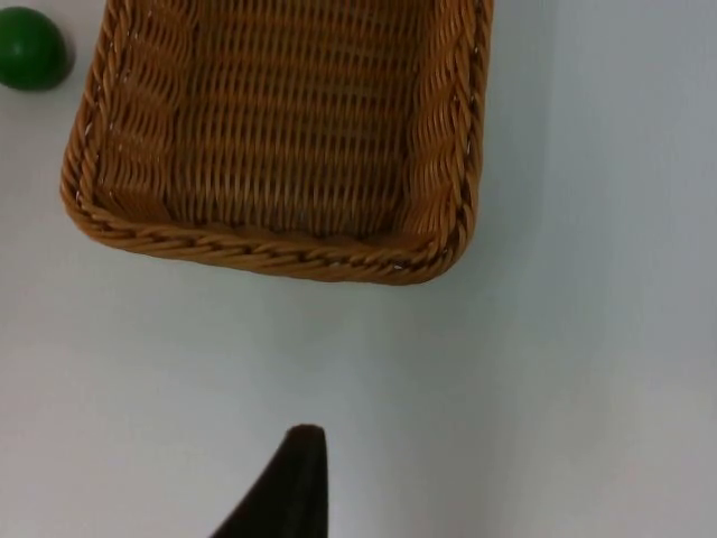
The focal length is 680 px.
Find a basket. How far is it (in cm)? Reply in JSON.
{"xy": [270, 251], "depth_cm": 32.0}
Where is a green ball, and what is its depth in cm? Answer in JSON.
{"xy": [30, 47], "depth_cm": 37.1}
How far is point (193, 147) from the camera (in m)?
0.387
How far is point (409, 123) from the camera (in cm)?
38.8
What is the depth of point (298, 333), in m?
0.374
